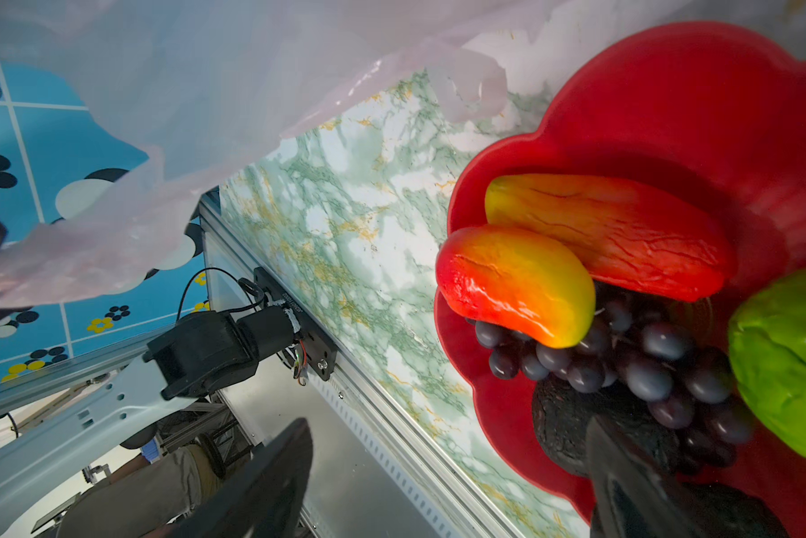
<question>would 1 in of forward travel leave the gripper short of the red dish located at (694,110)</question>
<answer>yep</answer>
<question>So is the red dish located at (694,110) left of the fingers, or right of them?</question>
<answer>right</answer>
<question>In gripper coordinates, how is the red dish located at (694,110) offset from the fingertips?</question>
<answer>right by 4.2 in, up by 3.3 in, forward by 3.2 in</answer>
